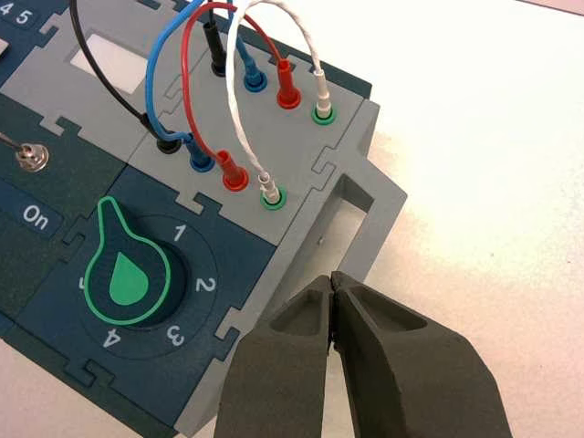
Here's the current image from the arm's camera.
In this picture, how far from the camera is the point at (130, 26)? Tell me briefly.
Estimated at 0.246 m.

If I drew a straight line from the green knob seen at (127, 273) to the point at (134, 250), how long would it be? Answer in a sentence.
I'd say 0.012 m.

